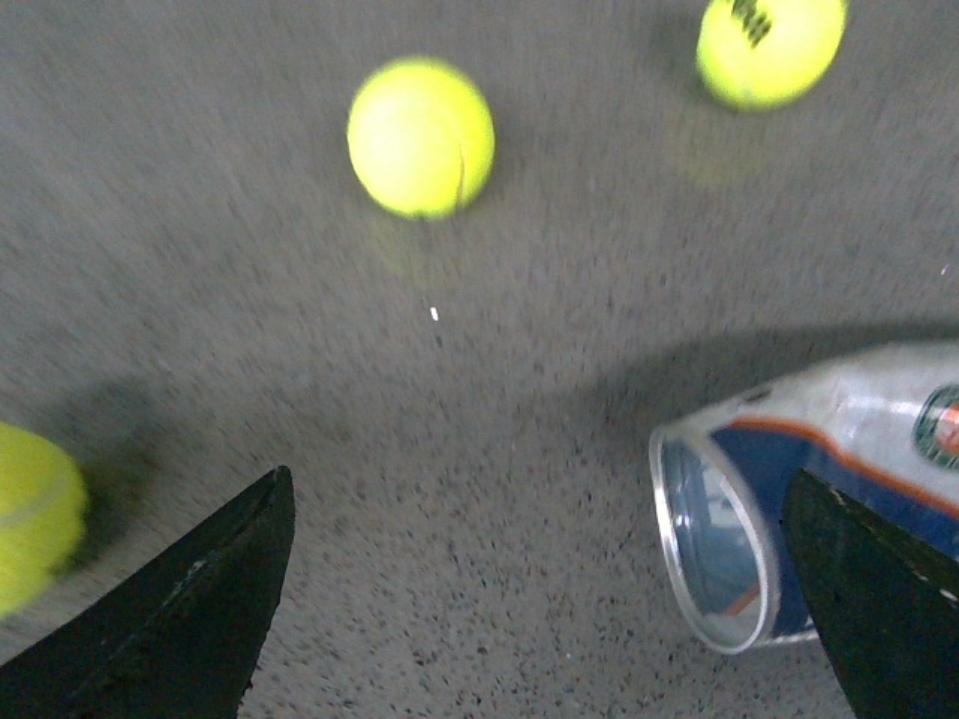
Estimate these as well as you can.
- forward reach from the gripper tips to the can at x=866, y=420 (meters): 0.09
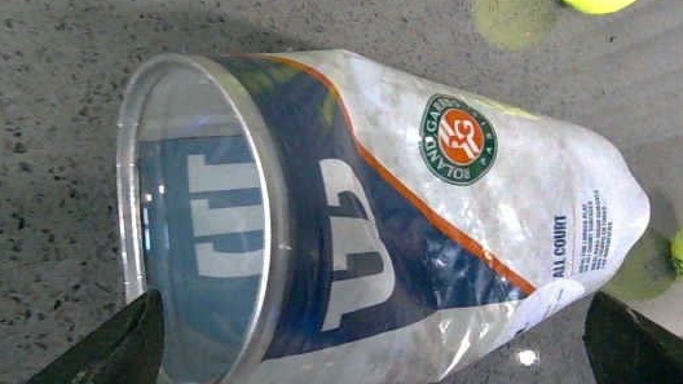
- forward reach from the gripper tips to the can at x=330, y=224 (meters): 0.02
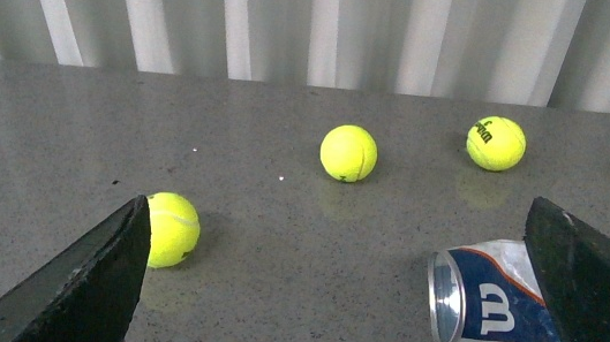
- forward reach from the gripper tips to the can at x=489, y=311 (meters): 0.15
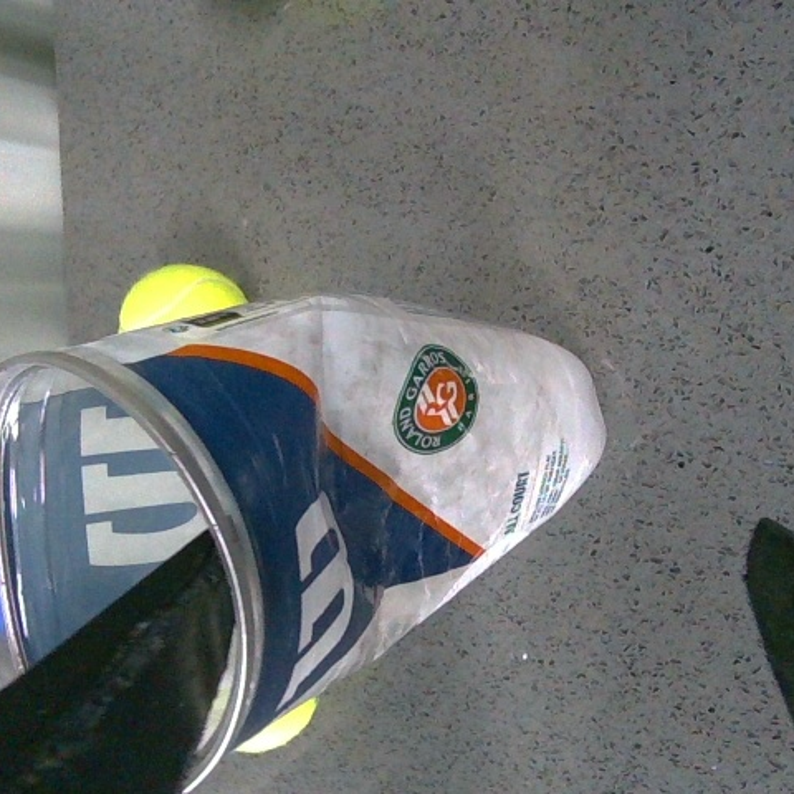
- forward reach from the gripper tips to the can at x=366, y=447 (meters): 0.04
